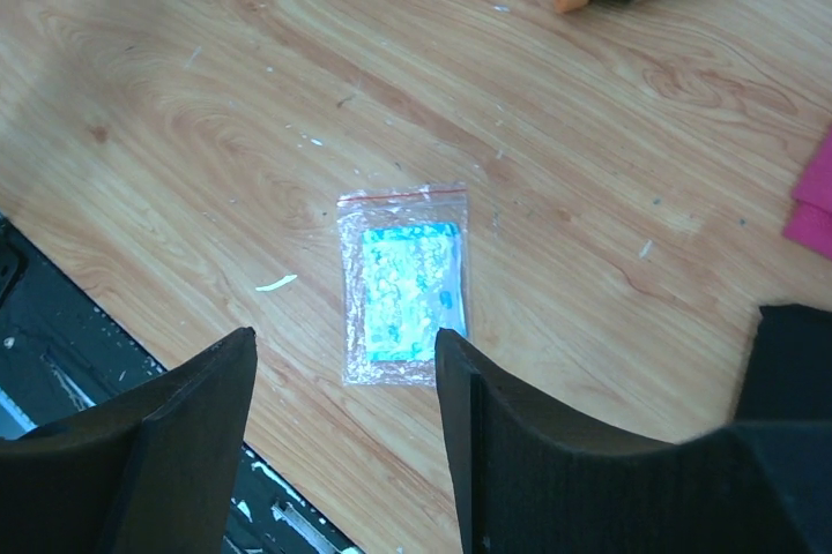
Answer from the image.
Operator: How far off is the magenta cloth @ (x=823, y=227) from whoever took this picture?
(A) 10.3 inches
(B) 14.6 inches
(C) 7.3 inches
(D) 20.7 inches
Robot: (A)
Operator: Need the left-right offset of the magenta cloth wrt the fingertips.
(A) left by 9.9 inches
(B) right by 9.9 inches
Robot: (B)
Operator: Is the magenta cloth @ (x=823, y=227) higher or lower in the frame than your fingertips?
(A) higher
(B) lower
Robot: (A)
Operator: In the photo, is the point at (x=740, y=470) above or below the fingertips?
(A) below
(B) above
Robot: (A)
